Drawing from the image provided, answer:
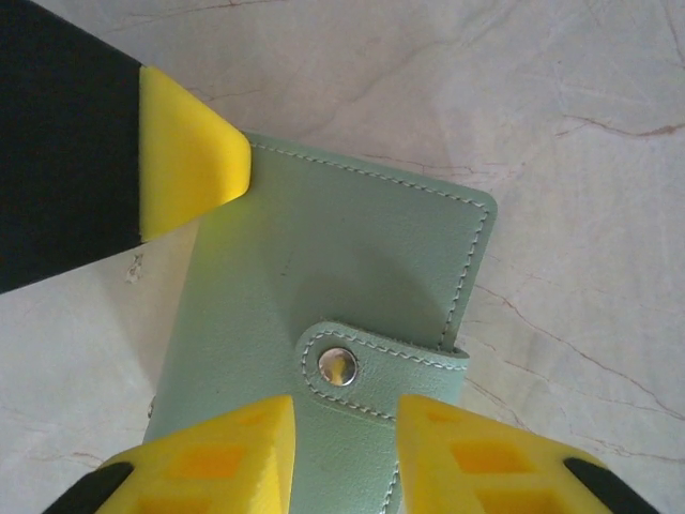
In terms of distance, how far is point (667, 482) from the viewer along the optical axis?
0.350ft

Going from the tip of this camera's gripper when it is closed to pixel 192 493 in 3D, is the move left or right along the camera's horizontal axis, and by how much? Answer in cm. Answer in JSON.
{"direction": "left", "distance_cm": 2.2}

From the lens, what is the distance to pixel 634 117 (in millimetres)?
105

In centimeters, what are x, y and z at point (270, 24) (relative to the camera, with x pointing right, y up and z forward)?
(-2.0, 7.1, 12.7)

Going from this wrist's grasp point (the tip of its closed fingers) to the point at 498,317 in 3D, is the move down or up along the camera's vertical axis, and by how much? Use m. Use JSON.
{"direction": "up", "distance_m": 0.019}

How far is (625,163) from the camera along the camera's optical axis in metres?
0.106

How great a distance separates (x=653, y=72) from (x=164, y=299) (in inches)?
6.06

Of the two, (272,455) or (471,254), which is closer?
(272,455)

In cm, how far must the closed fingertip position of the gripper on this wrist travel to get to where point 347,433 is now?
2.6

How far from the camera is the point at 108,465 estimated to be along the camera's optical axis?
2.52 inches

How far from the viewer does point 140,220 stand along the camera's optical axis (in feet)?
0.278

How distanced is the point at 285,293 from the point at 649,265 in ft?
0.314

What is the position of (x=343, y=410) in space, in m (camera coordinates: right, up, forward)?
(0.002, -0.041, 0.114)

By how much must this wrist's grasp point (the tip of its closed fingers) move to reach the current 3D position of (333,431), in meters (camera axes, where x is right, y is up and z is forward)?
(-0.003, -0.013, 0.023)

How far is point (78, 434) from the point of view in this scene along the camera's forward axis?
0.152 m

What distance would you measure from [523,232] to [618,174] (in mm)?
27

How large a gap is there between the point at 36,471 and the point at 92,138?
0.148 m

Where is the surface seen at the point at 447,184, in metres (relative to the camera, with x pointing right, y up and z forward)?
(0.030, 0.020, 0.115)

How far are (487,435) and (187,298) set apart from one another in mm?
95

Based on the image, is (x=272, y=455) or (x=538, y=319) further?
(x=538, y=319)

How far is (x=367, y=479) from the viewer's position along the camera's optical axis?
11.5cm

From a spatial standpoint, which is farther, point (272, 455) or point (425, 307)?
point (425, 307)

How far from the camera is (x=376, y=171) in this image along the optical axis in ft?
0.393

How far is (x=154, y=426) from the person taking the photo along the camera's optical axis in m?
0.136

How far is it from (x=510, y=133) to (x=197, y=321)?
0.344 feet
